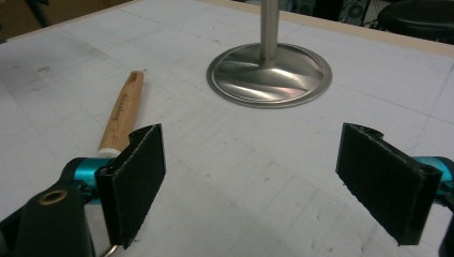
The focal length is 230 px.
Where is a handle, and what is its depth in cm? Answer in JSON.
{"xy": [122, 114], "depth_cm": 21.4}
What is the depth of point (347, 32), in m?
0.35
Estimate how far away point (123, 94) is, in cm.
23.5
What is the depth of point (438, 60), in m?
0.27
